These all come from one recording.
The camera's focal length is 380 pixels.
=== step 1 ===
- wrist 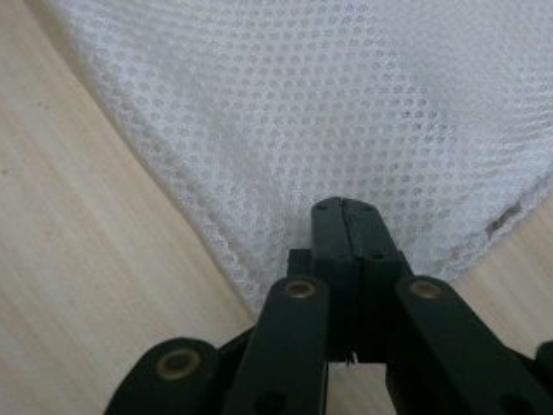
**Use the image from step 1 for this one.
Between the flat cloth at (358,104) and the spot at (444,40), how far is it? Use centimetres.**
4.2cm

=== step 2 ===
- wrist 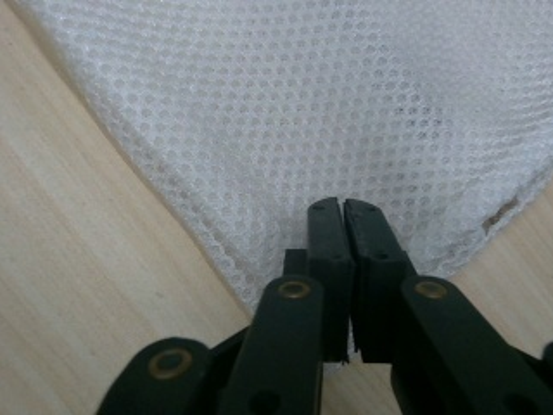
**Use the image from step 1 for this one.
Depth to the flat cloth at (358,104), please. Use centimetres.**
11.1cm

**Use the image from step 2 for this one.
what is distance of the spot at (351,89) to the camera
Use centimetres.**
11.1cm

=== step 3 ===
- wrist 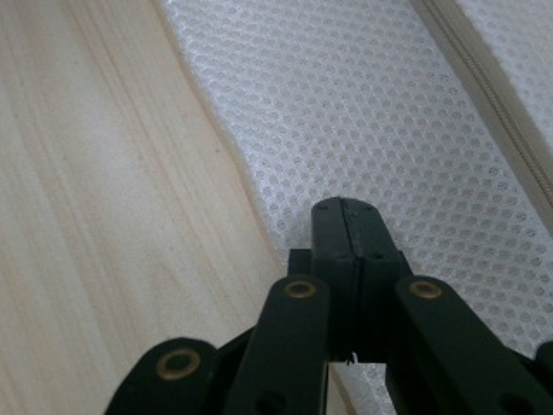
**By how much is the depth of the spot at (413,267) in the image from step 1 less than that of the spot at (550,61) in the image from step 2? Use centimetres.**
2.3cm

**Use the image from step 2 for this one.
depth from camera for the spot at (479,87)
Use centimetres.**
11.7cm

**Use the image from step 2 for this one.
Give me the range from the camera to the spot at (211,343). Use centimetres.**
10.9cm

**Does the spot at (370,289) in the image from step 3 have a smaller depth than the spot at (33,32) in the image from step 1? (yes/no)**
Yes

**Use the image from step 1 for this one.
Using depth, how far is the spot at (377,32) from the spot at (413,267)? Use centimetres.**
7.4cm

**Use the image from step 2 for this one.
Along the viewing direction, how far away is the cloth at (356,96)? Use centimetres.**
11.1cm

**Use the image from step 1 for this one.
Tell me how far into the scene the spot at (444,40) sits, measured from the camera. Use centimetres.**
12.1cm

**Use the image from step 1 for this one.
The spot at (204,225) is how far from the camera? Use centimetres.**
10.3cm

